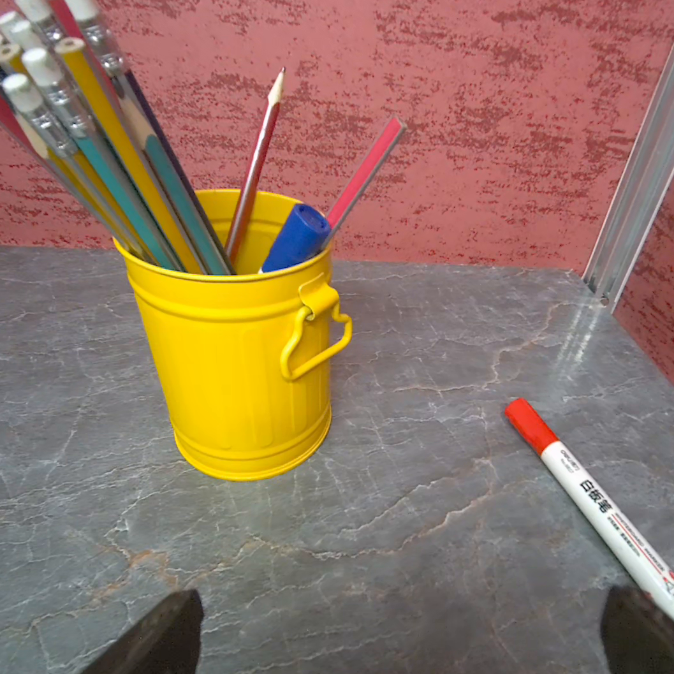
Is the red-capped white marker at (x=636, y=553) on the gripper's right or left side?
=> Right.
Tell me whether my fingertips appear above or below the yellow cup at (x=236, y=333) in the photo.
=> Below.
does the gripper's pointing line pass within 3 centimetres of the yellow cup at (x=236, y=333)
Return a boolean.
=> False
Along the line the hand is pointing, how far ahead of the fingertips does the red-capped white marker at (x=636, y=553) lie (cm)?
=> 8.9 centimetres.
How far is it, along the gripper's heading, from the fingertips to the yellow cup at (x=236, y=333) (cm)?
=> 10.3 centimetres.
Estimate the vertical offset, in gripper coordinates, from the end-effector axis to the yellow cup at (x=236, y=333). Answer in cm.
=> 2.1 centimetres up.
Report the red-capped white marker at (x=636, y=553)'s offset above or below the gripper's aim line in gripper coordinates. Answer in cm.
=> 8.0 centimetres down.
